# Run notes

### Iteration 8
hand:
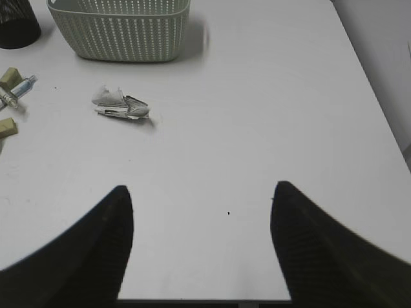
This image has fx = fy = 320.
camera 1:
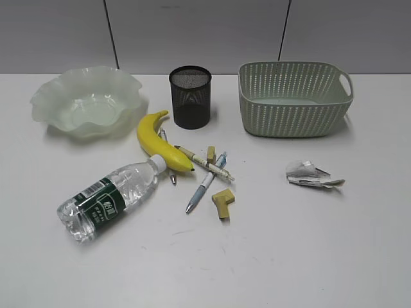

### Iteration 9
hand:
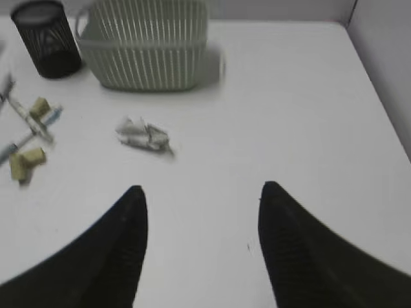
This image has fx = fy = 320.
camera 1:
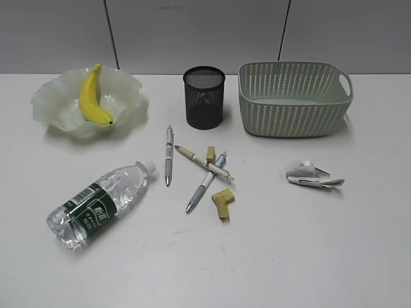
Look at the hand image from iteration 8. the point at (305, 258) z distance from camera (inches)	4
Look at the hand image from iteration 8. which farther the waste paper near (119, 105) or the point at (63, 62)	point at (63, 62)
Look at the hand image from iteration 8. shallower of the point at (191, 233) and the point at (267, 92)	point at (191, 233)
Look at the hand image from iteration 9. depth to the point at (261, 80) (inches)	22
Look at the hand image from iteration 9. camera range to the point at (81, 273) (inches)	3
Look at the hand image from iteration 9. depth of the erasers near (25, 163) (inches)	17
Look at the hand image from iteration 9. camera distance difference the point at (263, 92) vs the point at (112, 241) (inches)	18
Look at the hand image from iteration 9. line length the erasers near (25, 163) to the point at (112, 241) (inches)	16
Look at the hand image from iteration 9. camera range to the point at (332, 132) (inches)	19
